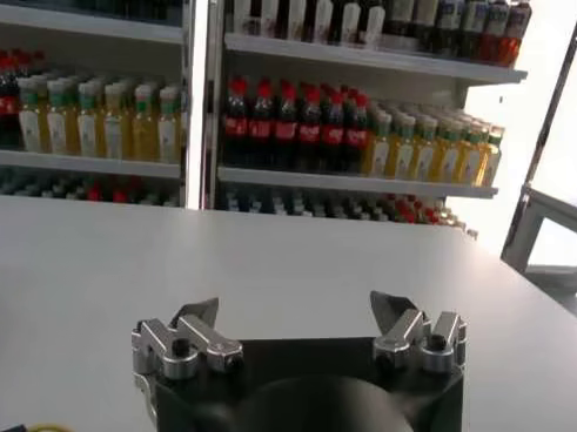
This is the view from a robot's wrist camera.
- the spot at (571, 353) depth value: 14.8 inches
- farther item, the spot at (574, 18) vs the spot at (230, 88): the spot at (574, 18)
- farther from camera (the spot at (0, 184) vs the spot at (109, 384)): the spot at (0, 184)
